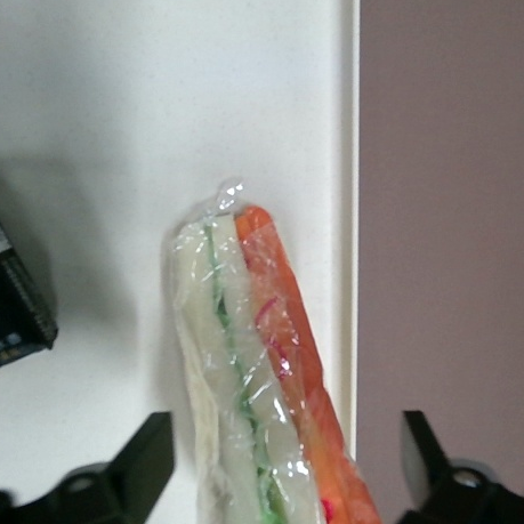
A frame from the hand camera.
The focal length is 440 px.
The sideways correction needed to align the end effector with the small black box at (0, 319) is 102 millimetres left.
